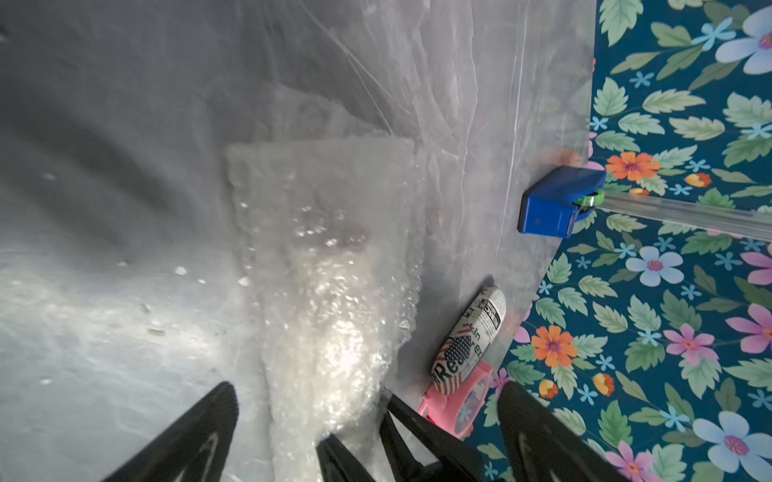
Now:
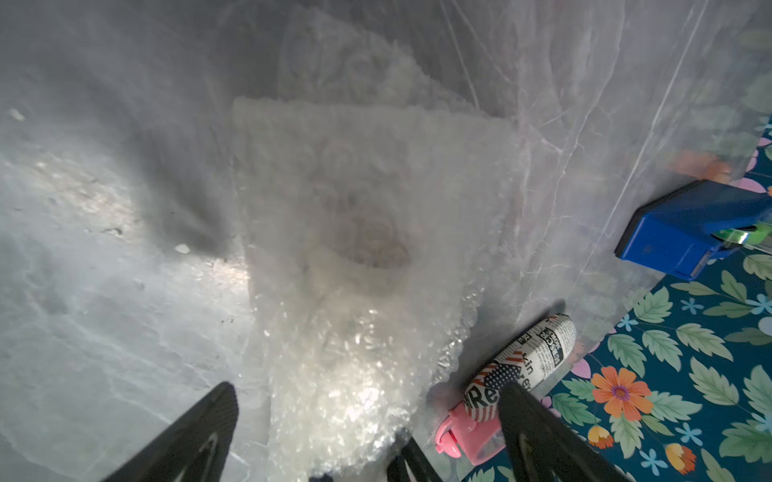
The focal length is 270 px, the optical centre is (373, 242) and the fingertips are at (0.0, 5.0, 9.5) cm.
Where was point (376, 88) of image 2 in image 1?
[324, 128]
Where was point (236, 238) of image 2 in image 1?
[225, 256]
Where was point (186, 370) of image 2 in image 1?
[185, 389]
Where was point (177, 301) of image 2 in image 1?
[177, 319]
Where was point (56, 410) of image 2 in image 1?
[63, 453]
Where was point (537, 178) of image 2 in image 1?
[446, 179]
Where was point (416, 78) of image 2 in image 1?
[347, 118]
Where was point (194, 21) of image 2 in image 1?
[186, 96]
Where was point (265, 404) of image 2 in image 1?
[261, 413]
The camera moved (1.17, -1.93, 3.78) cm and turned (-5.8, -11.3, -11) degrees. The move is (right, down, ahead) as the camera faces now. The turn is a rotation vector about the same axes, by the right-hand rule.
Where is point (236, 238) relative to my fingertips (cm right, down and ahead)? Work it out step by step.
Same point in image 1: (225, 256)
Lens distortion: small
Corrected for the turn = (225, 256) rotated by (5.8, 11.3, 11) degrees = (290, 207)
Shift in x = 290 - 236 = 54 px
Pixels from centre = 290 - 373 = -83 px
Depth = (focal length * move right - pixels from centre * move ahead) / shift = (270 * 1.17 - (-83) * 3.78) / 54 = (315.9 - (-313.74)) / 54 = 629.64 / 54 = 11.7 cm
Right of the camera = (x - centre x) * depth / focal length = (236 - 373) * 11.7 / 270 = -5.9 cm
Down from the camera = (y - centre y) * depth / focal length = (238 - 242) * 11.7 / 270 = -0.2 cm
Offset = (right, down, depth) - fingertips = (-5.9, -0.2, 11.7) - (0.0, 5.0, 9.5) = (-5.9, -5.2, 2.2) cm
Between the fingers? no
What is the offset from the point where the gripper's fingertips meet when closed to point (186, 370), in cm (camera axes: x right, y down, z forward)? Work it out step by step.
Same point in image 1: (185, 389)
Lens distortion: small
Corrected for the turn = (185, 389) rotated by (5.8, 11.3, 11) degrees = (243, 314)
Shift in x = 243 - 186 = 57 px
Pixels from centre = 243 - 373 = -130 px
Depth = (focal length * move right - pixels from centre * move ahead) / shift = (270 * 1.17 - (-130) * 3.78) / 57 = (315.9 - (-491.4)) / 57 = 807.3 / 57 = 14.2 cm
Right of the camera: about -9.8 cm
Down from the camera: about 6.3 cm
Offset = (right, down, depth) - fingertips = (-9.8, 6.3, 14.2) - (0.0, 5.0, 9.5) = (-9.8, 1.3, 4.7) cm
Between the fingers? no
